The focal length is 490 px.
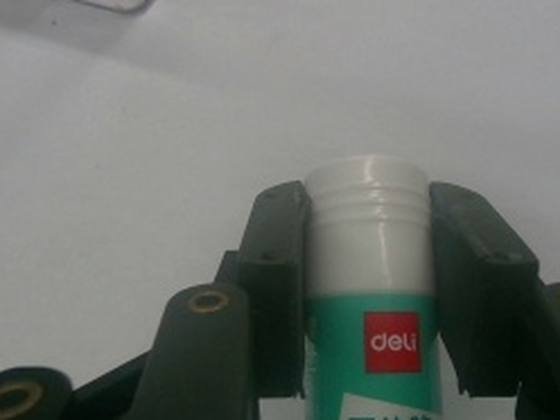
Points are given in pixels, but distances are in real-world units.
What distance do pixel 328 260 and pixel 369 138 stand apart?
0.084 meters

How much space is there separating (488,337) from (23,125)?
0.180 meters

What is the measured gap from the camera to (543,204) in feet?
0.476

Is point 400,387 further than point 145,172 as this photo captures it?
No

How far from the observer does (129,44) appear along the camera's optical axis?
205mm

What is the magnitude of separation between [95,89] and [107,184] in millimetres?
45

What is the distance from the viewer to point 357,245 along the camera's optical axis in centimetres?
9.1

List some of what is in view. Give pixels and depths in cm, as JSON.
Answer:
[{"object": "smooth green-and-white glue stick", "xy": [371, 330], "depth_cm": 8.5}]

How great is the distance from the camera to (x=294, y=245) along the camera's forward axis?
0.081 m

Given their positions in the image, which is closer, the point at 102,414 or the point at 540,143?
the point at 102,414

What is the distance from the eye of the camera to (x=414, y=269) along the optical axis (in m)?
0.090

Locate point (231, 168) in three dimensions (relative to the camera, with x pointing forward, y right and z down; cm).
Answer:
(16.9, -1.6, -1.4)

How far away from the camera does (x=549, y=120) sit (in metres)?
0.159

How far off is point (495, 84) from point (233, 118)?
9.4 centimetres

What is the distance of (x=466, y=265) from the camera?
0.077m

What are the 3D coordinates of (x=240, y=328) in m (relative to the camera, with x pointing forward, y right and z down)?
(0.067, -0.005, 0.016)

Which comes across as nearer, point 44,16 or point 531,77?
point 531,77

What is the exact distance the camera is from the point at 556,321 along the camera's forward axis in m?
0.064
